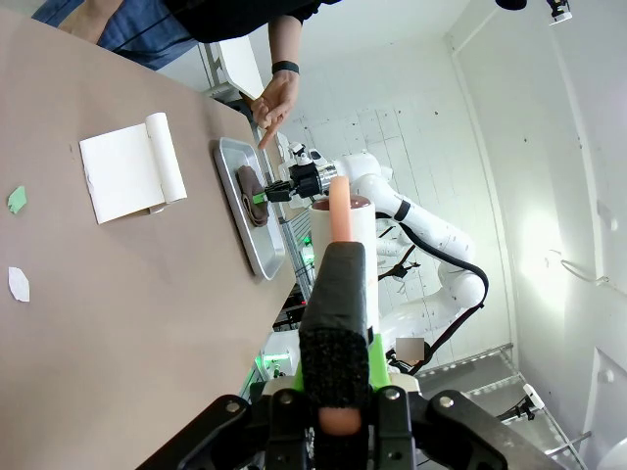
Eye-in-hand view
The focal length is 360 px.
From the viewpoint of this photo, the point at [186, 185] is sixty-one centimetres away.
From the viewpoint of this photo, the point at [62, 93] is thirty-two centimetres away.
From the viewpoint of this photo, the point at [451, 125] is three hundred fifty-four centimetres away.
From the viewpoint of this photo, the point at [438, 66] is three hundred thirty-nine centimetres away.
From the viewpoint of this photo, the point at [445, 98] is three hundred forty-eight centimetres away.
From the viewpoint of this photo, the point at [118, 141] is thirty-seven centimetres away.
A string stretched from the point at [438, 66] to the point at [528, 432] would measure four hundred nine centimetres.
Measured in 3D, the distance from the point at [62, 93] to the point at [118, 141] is ten centimetres.
